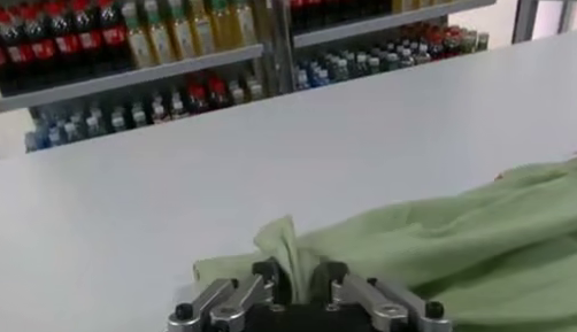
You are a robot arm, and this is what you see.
distance from camera to the surface at x=569, y=123 in cm? Round it.
Answer: 42
Estimate depth: the surface at x=355, y=47. Measure in cm. Round it.
Answer: 163
Is it more than 410 cm from the camera to the surface at x=463, y=15?
Answer: no
What's the camera depth reading for the surface at x=321, y=105 in cm? Round it.
Answer: 54
Identify the one closer to the camera: the surface at x=405, y=94 or the surface at x=283, y=35.
Answer: surface at x=405, y=94
How much distance separates the camera from the surface at x=402, y=186 in cm? Round it.
Answer: 35
Estimate, in the real 3D scene, the distance from the surface at x=402, y=186 to the surface at x=463, y=15. Measure in cm. Round it.
Answer: 198
